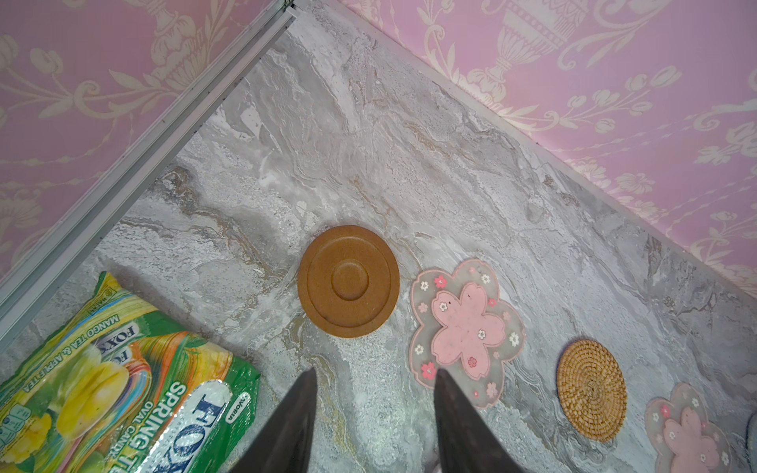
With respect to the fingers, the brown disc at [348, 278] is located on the left.
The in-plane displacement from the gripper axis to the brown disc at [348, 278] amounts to 29 millimeters to the left and 81 millimeters down.
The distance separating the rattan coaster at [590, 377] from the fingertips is 384 millimeters.
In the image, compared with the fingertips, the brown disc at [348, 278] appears higher.
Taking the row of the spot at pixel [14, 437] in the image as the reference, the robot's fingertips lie above it.
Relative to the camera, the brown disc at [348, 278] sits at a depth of 284 millimeters.
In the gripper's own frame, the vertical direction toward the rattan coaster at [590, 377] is down.
